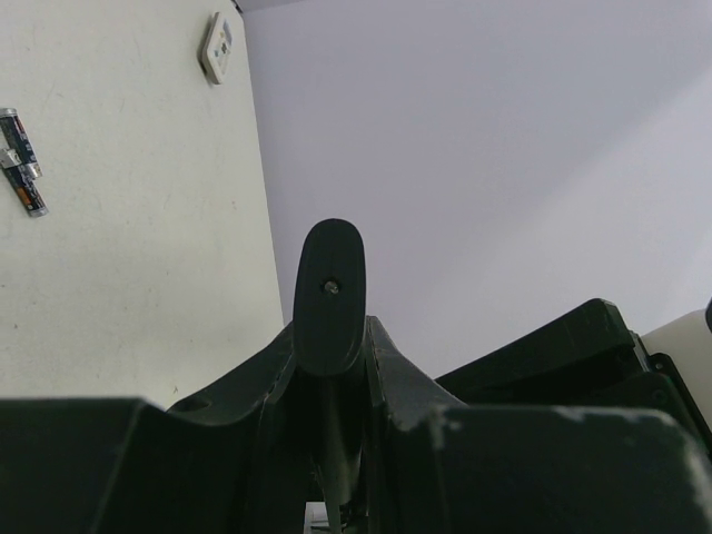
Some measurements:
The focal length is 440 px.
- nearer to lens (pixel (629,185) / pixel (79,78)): pixel (79,78)
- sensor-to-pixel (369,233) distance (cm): 85.5
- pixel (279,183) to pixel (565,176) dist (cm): 55.0
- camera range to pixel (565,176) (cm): 82.4
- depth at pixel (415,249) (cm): 84.9
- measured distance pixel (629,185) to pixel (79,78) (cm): 87.5
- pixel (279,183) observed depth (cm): 86.6
